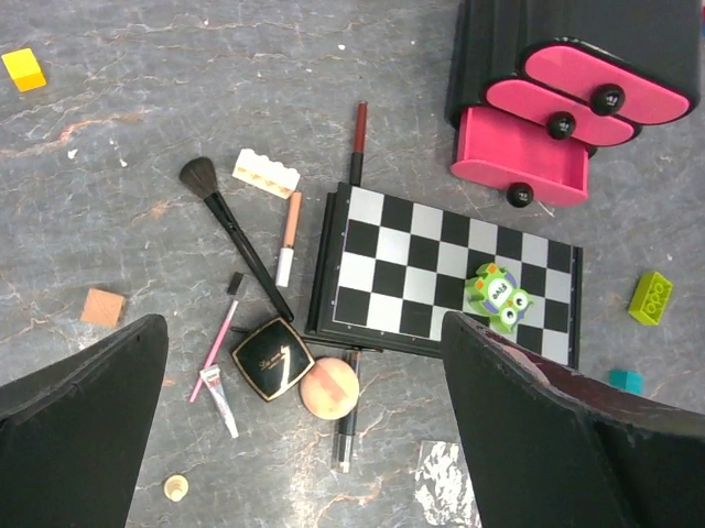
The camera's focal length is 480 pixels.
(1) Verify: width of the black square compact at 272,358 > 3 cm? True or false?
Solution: true
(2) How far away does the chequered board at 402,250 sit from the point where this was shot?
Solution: 50.0 cm
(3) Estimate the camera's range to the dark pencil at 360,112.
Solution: 54.6 cm
